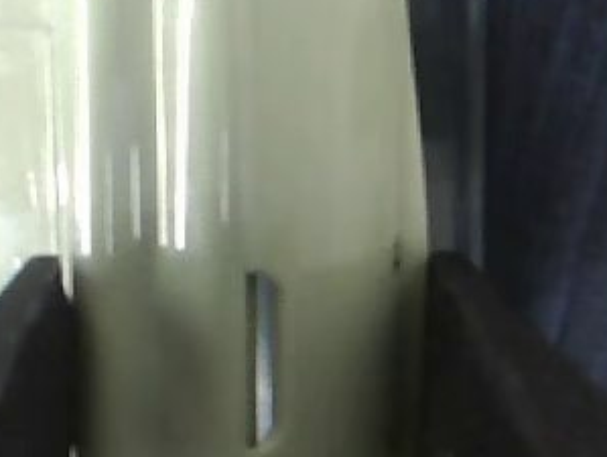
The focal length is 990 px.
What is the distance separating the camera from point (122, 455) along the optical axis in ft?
0.347

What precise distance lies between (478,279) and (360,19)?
32mm

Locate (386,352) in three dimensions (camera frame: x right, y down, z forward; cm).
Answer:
(0.8, 1.3, 10.5)

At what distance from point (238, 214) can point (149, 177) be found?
1.1cm

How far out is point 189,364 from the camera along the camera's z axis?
9.9 cm

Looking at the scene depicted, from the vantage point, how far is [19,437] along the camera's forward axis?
0.287 feet

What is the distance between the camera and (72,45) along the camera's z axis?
103 mm

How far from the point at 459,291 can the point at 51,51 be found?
0.176ft

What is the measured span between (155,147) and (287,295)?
0.064ft

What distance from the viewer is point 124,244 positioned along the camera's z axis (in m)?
0.101

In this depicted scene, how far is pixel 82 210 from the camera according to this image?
0.105m

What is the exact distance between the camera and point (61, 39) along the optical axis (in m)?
0.109

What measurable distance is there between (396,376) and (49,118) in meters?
0.050

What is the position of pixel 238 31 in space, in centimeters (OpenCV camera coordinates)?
(-0.6, -1.8, 9.2)

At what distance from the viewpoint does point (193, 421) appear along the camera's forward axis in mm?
100

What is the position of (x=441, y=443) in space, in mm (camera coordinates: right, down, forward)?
(14, 21, 103)

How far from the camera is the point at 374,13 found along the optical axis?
0.098m
